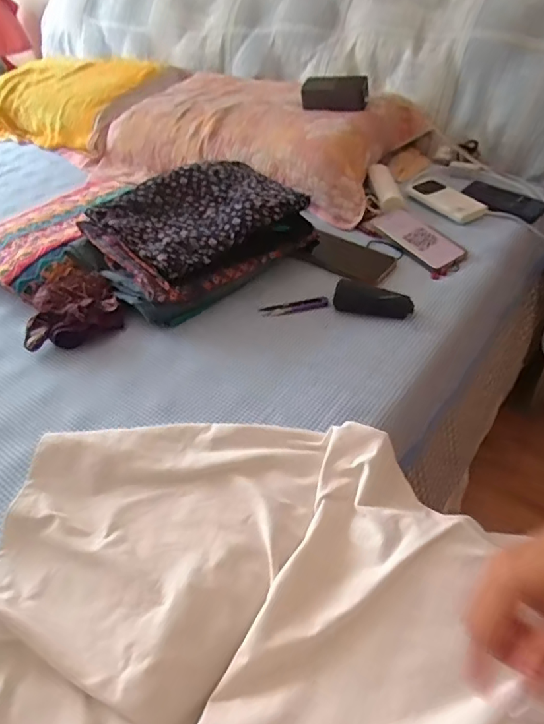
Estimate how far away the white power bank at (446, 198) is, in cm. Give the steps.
Endpoints: (409, 183), (478, 218)
True size ~ 14.4 cm
Apparent size = sqrt((478 - 409)**2 + (218 - 183)**2) = 77 px
Focal length ~ 490 px
Depth = focal length * true size / apparent size = 490 * 14.4 / 77 = 91.6 cm
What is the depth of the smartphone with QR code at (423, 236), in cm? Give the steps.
Endpoints: (381, 213), (454, 264)
True size ~ 15.0 cm
Apparent size = sqrt((454 - 381)**2 + (264 - 213)**2) = 89 px
Depth = focal length * true size / apparent size = 490 * 15.0 / 89 = 82.6 cm
